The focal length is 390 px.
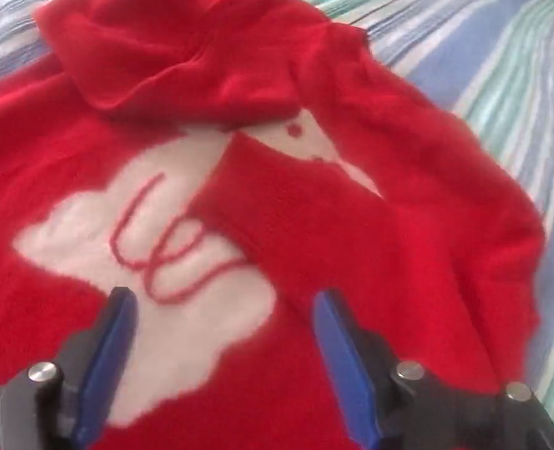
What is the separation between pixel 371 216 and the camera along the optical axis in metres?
0.238

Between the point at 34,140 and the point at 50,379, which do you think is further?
the point at 34,140

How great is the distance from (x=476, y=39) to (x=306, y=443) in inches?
19.89

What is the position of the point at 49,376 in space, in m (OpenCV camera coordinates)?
(-0.045, 0.032, 0.065)

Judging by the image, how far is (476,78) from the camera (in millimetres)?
372

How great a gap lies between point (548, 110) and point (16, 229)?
599 mm

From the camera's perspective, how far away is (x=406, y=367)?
81 millimetres

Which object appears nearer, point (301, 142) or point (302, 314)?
point (302, 314)

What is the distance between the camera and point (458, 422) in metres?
0.070

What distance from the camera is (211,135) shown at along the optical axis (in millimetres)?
230

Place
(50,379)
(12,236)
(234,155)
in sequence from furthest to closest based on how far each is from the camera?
1. (234,155)
2. (12,236)
3. (50,379)

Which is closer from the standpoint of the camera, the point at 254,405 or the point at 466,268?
the point at 254,405

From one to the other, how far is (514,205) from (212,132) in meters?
0.234

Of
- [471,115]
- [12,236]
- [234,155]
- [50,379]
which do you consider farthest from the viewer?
[471,115]

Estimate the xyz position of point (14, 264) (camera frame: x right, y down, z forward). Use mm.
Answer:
(-131, 23, 162)

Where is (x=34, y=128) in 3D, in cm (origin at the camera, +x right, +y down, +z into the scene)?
(-14.5, -5.7, 19.5)

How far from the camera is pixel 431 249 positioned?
9.30 inches

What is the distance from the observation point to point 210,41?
0.844ft

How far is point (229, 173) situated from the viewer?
220mm

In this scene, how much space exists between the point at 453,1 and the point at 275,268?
0.528 metres

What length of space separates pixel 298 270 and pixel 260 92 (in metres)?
0.123

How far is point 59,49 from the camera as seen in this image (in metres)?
0.207

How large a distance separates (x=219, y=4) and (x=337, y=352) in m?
0.280
